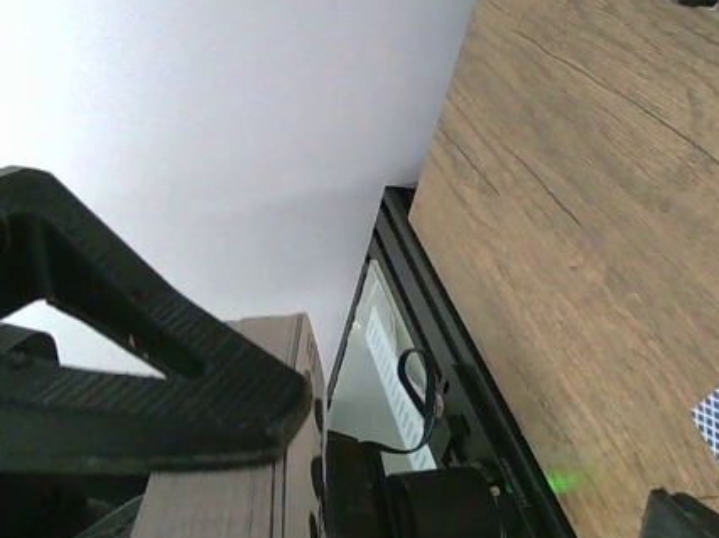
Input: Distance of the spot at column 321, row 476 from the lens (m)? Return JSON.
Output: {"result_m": 0.108}
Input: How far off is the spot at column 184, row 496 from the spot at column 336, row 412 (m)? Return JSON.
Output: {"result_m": 0.635}
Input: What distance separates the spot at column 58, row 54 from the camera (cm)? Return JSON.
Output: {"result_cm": 46.6}
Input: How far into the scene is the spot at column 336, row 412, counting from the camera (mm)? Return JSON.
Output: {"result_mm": 706}
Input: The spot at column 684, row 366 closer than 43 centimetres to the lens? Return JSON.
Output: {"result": true}
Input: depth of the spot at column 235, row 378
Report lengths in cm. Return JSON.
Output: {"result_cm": 9.6}
